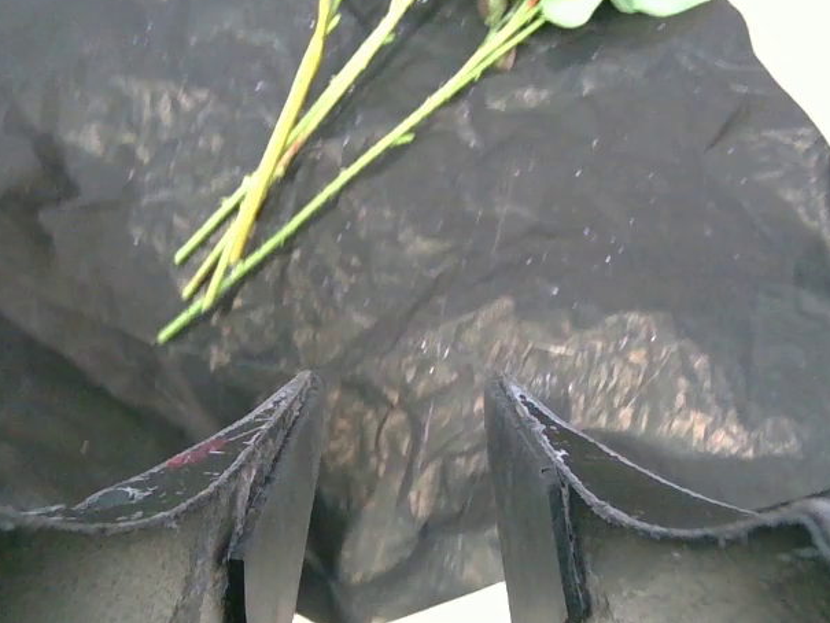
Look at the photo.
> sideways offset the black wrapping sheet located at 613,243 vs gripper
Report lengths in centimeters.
11.5 cm to the right to line up with the black wrapping sheet located at 613,243.
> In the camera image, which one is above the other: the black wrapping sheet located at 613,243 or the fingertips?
The black wrapping sheet located at 613,243 appears above the fingertips in the camera image.
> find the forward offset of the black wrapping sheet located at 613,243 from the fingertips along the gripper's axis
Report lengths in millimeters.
161 mm more.
